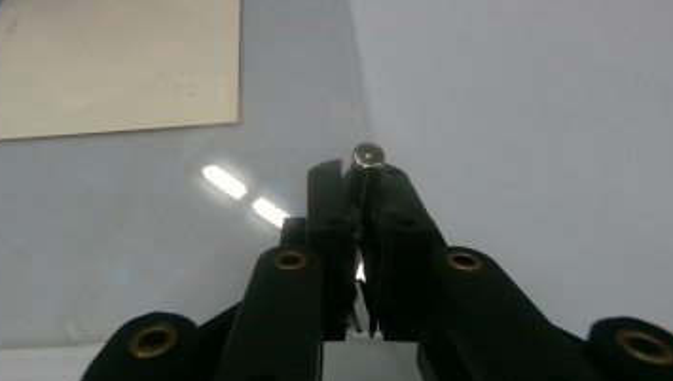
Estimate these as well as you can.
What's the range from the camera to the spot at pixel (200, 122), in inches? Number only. 6.9
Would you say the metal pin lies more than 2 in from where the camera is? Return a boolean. True
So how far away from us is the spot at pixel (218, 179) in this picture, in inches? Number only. 6.2
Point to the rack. Not in this picture.
